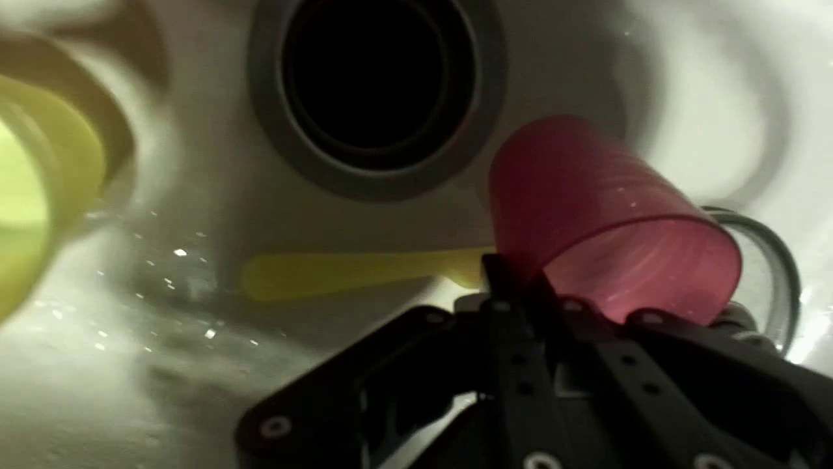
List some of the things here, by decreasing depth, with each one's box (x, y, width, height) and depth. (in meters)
metal ring: [702, 206, 99, 150], 0.296 m
yellow plastic utensil: [241, 248, 252, 54], 0.219 m
metal sink drain: [249, 0, 257, 200], 0.216 m

